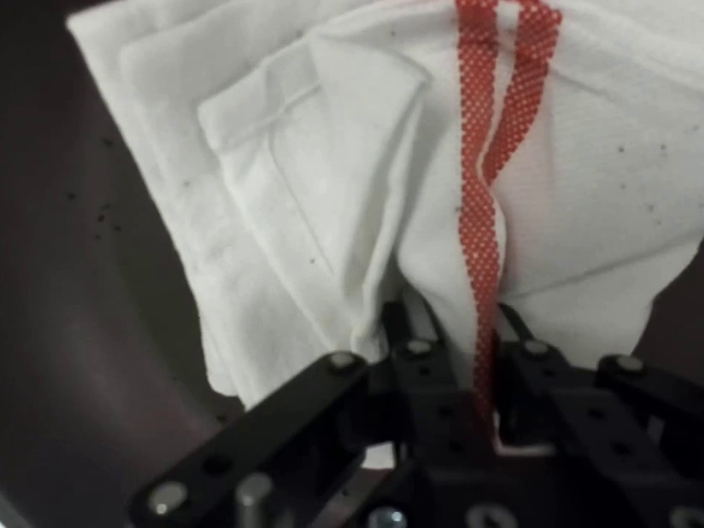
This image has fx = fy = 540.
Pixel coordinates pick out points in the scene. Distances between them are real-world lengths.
spatial distance the spot at <186, 388> to the spot at <697, 198> - 184 mm
the spot at <284, 212> vs the spot at <186, 388> nearer - the spot at <284, 212>
camera-to-spot at <308, 97> distance - 156 mm
straight-line distance the spot at <308, 97> to the spot at <50, 394> - 137 mm
the spot at <50, 394> vs the spot at <697, 198> closest - the spot at <697, 198>
camera-nearest of the spot at <24, 119> and the spot at <495, 228> - the spot at <495, 228>
dist the spot at <24, 119> to the spot at <495, 228> - 150 mm
